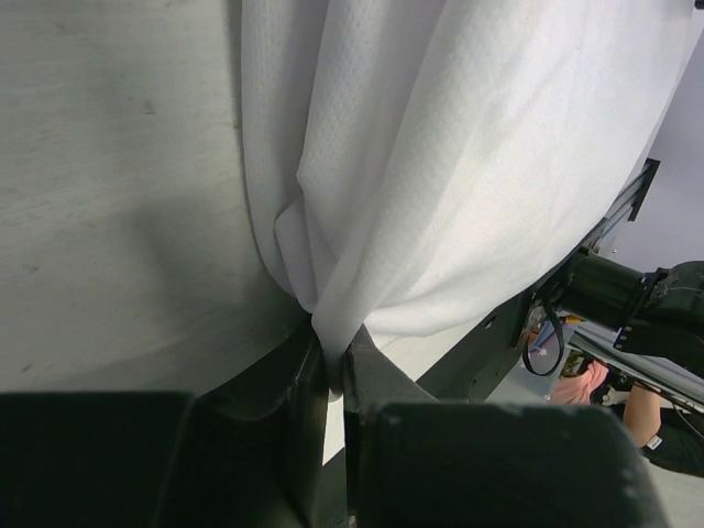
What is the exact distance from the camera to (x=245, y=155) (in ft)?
0.332

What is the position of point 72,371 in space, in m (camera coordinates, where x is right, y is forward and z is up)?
(-0.060, 0.092, -0.022)

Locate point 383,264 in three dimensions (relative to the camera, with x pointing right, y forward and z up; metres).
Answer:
(0.008, 0.110, 0.001)

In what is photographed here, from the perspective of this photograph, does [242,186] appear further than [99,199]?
Yes

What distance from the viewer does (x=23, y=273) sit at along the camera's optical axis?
77 millimetres

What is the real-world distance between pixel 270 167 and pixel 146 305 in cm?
4.3

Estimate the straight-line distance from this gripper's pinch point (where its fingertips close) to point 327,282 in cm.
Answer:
3.7

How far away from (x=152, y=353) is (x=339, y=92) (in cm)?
7.7

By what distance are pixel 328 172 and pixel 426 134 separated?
25mm

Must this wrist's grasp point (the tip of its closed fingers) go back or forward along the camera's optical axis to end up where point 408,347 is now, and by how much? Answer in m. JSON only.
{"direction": "forward", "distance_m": 0.076}

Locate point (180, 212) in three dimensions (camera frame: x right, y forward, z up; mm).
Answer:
(-37, 96, 12)

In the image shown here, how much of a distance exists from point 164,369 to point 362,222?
0.206 feet

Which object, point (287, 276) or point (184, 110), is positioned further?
point (287, 276)

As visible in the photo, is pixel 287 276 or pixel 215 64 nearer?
pixel 215 64

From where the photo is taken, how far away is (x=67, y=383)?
0.092 meters

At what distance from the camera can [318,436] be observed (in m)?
0.124

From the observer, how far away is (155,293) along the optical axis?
0.099m

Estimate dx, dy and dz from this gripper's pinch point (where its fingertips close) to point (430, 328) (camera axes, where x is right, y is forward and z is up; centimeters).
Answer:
(3.7, 2.0, -0.6)

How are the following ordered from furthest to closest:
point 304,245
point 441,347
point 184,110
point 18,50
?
1. point 441,347
2. point 304,245
3. point 184,110
4. point 18,50

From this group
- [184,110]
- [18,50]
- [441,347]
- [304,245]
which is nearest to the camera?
[18,50]

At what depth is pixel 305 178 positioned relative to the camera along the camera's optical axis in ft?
0.352

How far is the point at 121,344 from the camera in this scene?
0.322 ft

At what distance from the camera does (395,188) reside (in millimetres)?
102

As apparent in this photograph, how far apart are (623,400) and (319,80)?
1.525 meters

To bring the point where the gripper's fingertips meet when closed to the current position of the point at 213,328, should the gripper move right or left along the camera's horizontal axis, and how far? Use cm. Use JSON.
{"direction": "left", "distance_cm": 3.2}

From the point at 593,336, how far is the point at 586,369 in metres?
0.679

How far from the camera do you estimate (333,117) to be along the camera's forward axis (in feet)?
0.330
